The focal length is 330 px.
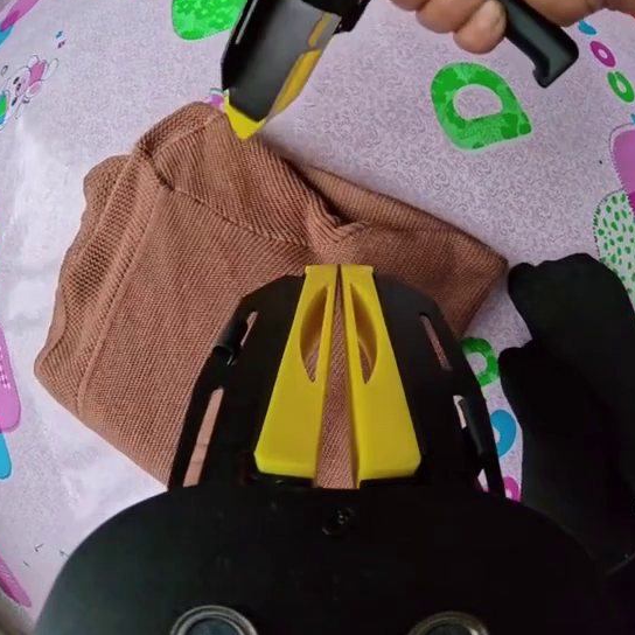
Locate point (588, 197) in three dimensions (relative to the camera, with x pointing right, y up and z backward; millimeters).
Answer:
(224, 90, -201)

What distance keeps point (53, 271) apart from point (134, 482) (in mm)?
200

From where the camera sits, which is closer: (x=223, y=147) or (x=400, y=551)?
(x=400, y=551)

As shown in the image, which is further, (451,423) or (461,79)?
(461,79)

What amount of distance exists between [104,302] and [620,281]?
0.37 meters

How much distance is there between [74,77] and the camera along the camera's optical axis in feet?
0.80

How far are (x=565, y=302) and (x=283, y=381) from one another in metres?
0.20

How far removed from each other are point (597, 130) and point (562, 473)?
0.28m

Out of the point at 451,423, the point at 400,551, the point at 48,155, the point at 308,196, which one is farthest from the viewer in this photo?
the point at 48,155

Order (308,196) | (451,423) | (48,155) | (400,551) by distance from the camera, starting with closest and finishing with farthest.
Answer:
(400,551), (451,423), (308,196), (48,155)

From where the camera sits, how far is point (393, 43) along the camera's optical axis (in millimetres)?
213

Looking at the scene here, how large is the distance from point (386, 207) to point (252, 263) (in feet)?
0.29

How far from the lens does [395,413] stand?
0.247 feet

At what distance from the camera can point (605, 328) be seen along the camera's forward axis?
0.17 m

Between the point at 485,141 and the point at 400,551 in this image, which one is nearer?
the point at 400,551

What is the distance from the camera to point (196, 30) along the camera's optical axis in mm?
229

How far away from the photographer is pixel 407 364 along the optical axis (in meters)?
0.09

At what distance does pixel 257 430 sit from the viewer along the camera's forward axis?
2.86 inches

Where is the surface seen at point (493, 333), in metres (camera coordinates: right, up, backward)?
(0.122, -0.014, -0.211)

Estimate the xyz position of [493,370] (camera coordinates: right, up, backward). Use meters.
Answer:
(0.122, -0.040, -0.211)

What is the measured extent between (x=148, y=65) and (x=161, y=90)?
44 millimetres

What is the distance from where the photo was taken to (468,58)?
0.21 m

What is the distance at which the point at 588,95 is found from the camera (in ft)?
0.65
